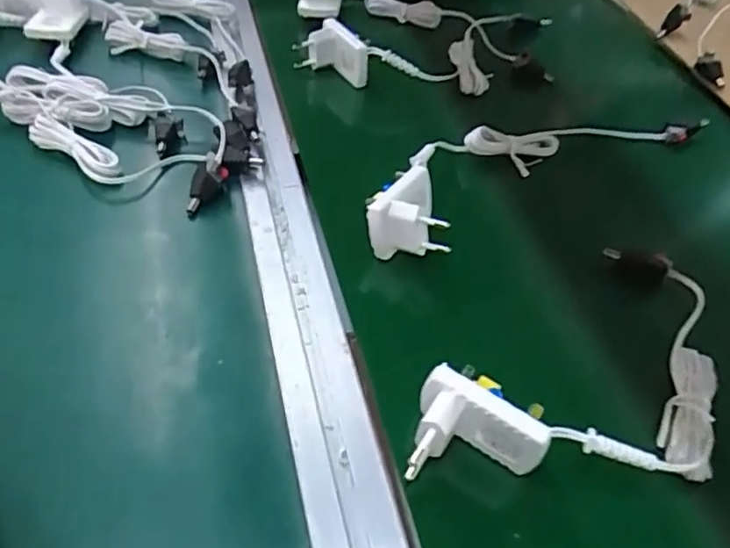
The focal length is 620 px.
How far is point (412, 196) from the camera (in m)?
0.43
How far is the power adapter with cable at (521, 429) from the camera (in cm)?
31.7
